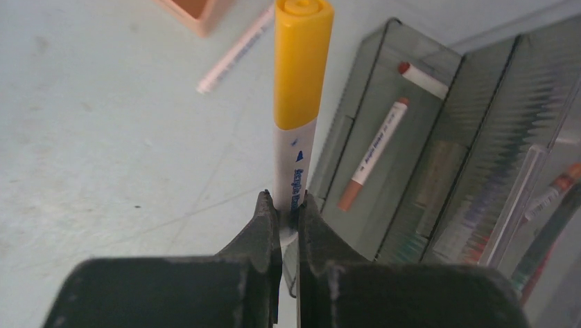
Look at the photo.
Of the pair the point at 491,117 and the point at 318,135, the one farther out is the point at 318,135.
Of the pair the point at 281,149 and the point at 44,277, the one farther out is the point at 44,277.
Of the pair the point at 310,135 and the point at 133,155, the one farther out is the point at 133,155.
